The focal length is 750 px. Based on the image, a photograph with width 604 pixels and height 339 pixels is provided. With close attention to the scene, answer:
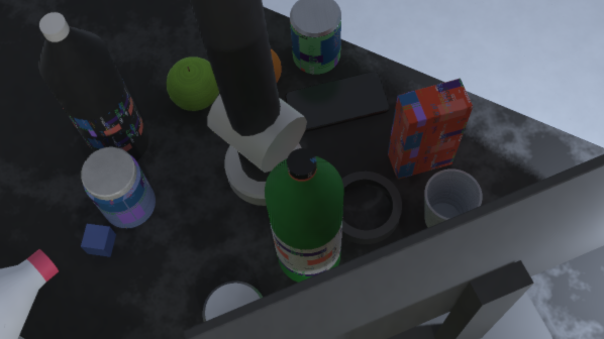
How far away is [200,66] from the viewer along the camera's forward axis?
1.089 meters

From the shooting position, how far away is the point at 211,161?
110.6cm

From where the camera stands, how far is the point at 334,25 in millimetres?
1065

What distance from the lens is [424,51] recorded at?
6.552ft

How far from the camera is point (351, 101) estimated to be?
1.129 m

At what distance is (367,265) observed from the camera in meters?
0.528

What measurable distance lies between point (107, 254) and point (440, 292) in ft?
1.680

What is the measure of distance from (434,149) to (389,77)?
17.9 centimetres

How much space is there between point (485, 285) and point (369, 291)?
18.2cm

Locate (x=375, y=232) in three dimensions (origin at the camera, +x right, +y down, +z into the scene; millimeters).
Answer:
(99, 86, 1029)

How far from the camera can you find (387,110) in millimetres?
1123

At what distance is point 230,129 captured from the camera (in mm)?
930

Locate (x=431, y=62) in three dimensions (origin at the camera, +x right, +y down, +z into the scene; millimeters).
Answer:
(338, -281, 1984)

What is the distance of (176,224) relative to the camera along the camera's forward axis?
42.04 inches

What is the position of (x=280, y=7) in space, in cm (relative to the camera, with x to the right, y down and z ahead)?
(-6.0, -44.9, 207.1)
